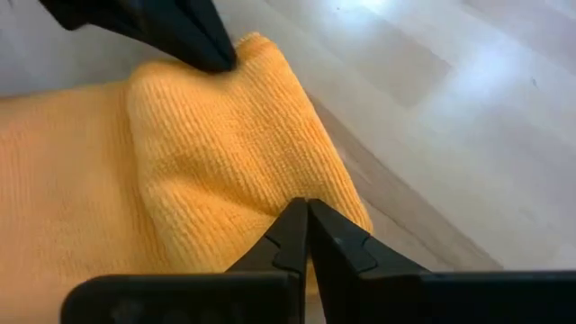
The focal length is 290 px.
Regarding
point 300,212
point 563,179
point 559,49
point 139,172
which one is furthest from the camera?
point 559,49

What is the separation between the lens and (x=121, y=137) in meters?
0.135

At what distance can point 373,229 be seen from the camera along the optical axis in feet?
0.369

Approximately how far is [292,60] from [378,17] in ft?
0.206

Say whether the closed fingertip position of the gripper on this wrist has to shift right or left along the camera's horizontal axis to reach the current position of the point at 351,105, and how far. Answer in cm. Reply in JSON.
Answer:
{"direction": "right", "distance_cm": 2.2}

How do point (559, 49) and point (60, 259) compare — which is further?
point (559, 49)

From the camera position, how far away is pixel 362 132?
142 millimetres

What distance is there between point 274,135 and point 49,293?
0.344 ft

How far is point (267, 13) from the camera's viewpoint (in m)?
0.175

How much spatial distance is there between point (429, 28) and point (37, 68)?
22.1 centimetres

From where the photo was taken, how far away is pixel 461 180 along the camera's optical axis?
5.19 inches

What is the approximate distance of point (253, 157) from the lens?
0.111 metres

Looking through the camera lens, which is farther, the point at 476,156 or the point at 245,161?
the point at 476,156

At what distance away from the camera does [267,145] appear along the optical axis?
11.3cm

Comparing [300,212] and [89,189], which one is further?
[89,189]

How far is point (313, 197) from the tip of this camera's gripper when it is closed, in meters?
0.006

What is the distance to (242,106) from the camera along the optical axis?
11.9cm

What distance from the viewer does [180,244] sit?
9.7 cm

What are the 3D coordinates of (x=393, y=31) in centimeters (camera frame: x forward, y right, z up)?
(17.0, 6.3, 7.6)

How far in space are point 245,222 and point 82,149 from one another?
0.089 metres

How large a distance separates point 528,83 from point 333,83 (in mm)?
106

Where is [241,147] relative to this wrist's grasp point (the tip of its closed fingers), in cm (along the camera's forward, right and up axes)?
(0.3, -2.8, 2.4)

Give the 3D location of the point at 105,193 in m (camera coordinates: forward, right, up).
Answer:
(0.125, -0.078, -0.014)

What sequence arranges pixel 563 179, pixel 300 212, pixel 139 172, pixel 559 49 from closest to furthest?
pixel 300 212, pixel 139 172, pixel 563 179, pixel 559 49

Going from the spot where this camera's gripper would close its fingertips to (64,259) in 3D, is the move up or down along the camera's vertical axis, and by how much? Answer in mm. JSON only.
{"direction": "down", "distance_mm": 21}

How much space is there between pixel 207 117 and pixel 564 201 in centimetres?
15.8

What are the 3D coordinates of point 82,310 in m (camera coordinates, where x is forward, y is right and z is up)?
(0.035, -0.024, -0.018)
